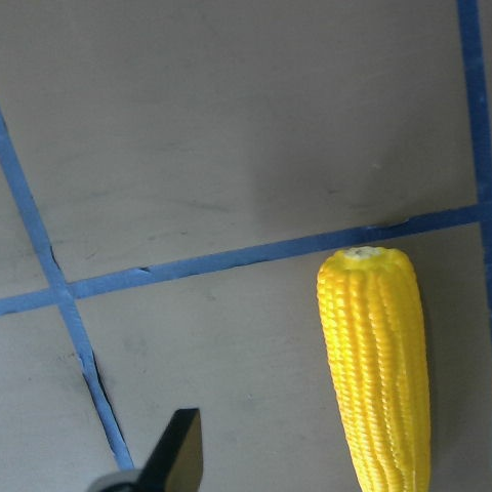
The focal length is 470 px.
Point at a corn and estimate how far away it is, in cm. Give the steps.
Pixel: (369, 299)
Endpoints: (332, 379), (425, 363)
Size in the image = sqrt((425 - 332)**2 + (379 - 363)**2) = 94 px
Physical size ~ 4.8 cm
Distance from the camera = focal length * physical size / size in the image = 470 * 4.8 / 94 = 24.0 cm
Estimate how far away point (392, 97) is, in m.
0.24
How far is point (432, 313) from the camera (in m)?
0.27
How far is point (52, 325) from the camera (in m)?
0.27
